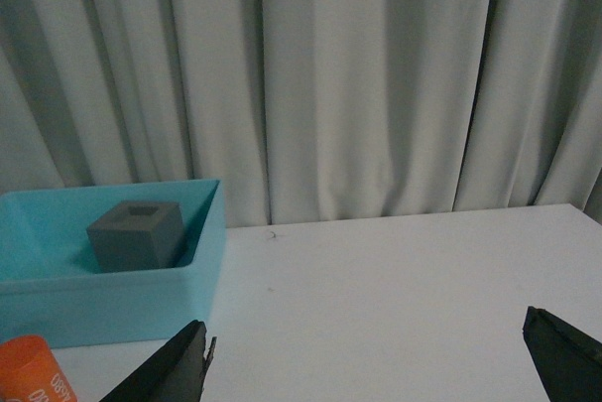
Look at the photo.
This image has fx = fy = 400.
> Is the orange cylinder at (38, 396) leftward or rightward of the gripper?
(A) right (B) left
B
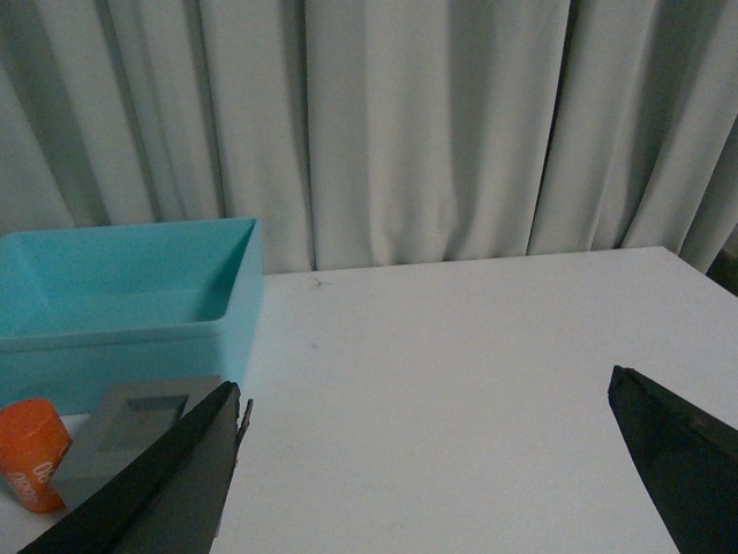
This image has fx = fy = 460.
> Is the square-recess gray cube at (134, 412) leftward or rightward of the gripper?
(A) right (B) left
B
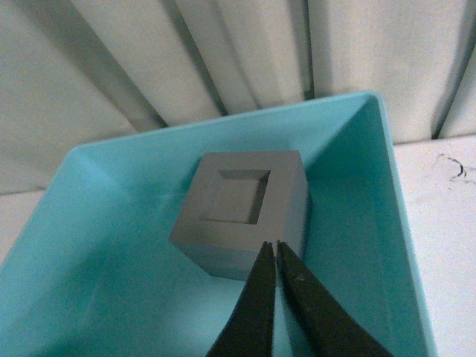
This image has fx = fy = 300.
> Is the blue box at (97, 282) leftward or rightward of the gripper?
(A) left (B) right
A
